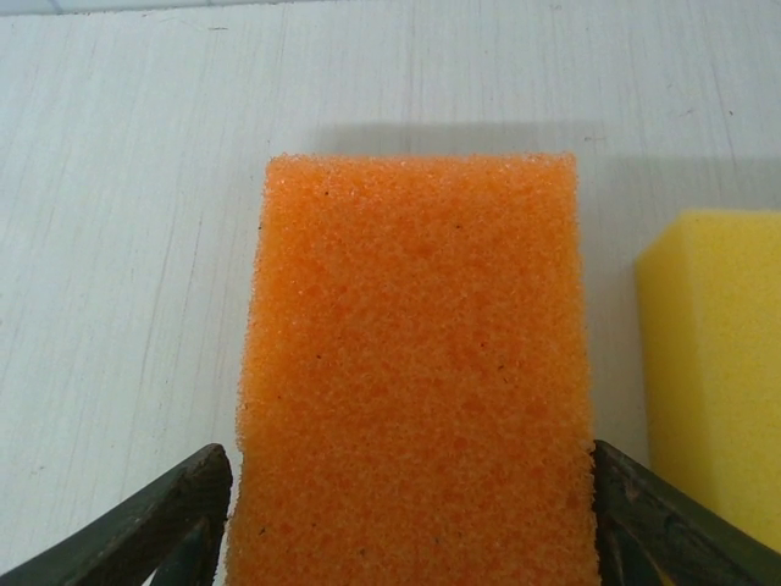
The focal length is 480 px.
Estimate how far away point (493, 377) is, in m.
0.087
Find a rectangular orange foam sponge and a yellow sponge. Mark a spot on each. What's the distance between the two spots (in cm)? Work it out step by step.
Rectangular orange foam sponge: pixel (416, 438), depth ≈ 8.4 cm
Yellow sponge: pixel (709, 280), depth ≈ 9.0 cm
Gap across the image ≈ 6.2 cm
Depth gap = 9.0 − 8.4 = 0.6 cm
Total distance = √(gap across the image² + depth gap²) = √(6.2² + 0.6²) = 6.2 cm
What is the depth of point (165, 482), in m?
0.076
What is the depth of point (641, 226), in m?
0.119
